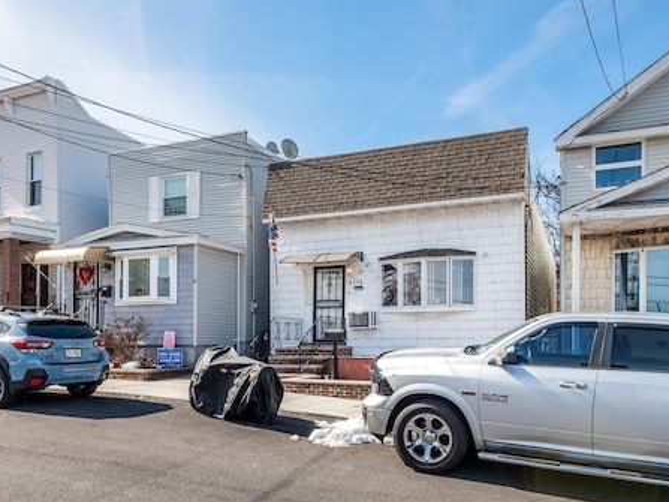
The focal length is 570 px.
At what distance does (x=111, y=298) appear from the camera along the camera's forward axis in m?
17.0

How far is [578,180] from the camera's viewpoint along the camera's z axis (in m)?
12.6

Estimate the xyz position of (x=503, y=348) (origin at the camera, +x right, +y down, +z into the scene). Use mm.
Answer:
(1779, 1021, 5946)

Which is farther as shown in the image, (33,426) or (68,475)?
(33,426)

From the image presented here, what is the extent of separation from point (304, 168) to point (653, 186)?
28.1ft

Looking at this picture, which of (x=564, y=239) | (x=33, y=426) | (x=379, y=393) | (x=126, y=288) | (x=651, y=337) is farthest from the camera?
(x=126, y=288)

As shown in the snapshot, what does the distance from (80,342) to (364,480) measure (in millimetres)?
6404

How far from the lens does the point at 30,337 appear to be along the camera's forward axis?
31.3ft

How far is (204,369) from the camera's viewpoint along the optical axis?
9038 mm

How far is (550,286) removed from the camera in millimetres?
21084

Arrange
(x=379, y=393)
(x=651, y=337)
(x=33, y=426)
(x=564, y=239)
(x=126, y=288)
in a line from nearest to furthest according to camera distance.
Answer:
(x=651, y=337) → (x=379, y=393) → (x=33, y=426) → (x=564, y=239) → (x=126, y=288)

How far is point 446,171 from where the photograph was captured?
13444mm

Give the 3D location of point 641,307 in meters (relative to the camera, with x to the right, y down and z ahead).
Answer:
(6.36, 1.18, 11.55)

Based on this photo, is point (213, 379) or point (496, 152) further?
point (496, 152)

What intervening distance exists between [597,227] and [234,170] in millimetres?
10020

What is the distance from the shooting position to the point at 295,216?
15.0 meters

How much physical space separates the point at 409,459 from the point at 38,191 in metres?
17.6

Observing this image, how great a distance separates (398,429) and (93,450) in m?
3.61

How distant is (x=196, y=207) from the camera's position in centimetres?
1724

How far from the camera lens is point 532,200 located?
47.4ft

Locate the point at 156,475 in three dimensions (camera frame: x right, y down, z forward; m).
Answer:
(-1.79, 2.26, 5.96)

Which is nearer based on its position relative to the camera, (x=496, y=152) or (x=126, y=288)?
(x=496, y=152)

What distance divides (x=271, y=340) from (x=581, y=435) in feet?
34.2
